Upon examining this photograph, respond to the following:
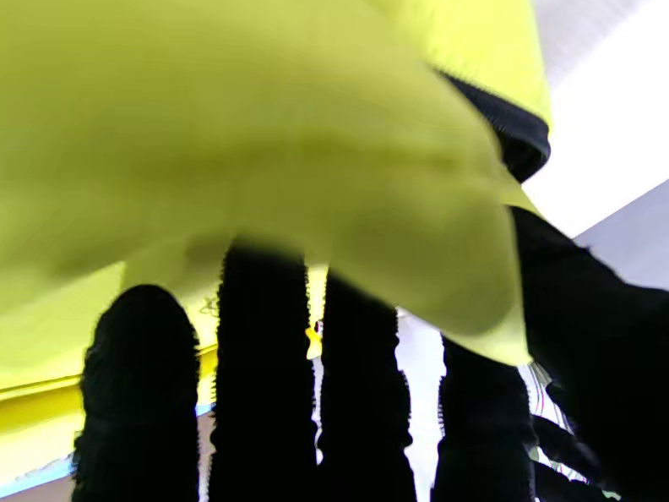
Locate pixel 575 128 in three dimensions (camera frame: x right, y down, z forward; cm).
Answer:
(17.8, -9.0, 32.3)

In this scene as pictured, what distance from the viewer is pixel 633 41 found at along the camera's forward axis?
0.25 m

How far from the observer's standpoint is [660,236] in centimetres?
86.8

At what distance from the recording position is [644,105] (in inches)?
13.39

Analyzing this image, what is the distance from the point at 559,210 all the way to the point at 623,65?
0.948 feet

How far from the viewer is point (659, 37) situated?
0.839 ft

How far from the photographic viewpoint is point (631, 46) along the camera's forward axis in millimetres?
251

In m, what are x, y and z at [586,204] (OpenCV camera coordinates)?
(0.327, -0.060, 0.563)

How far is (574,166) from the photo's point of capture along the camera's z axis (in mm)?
401

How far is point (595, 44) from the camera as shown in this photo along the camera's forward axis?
232 mm

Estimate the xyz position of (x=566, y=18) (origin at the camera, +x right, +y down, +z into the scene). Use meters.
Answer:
(0.107, -0.107, 0.203)

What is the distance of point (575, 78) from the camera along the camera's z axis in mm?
256

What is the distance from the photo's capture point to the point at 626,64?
26.9 centimetres
